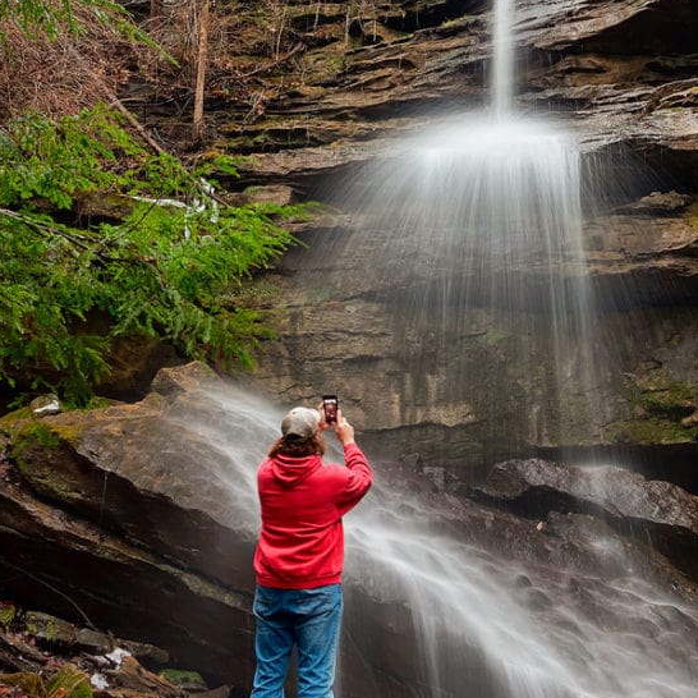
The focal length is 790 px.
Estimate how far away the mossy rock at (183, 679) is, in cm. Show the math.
Opposite edges: (159, 674), (207, 684)
Real size ≈ 37.5 cm
Apparent size = √((207 - 159)² + (684 - 674)²) = 49 px
Distance from the camera = focal length · real size / apparent size = 790 · 37.5 / 49 = 604.6 cm
